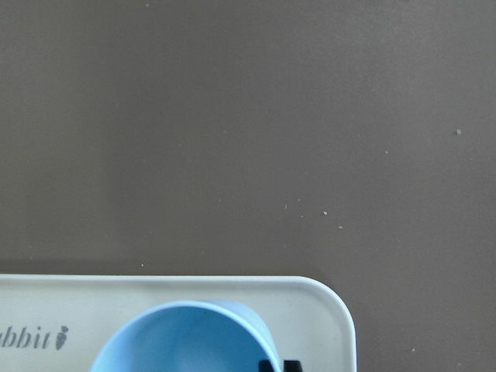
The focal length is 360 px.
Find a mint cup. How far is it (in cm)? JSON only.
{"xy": [183, 336], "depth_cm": 21.9}
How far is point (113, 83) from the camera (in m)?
0.255
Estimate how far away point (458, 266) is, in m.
0.218
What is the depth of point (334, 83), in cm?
23.4
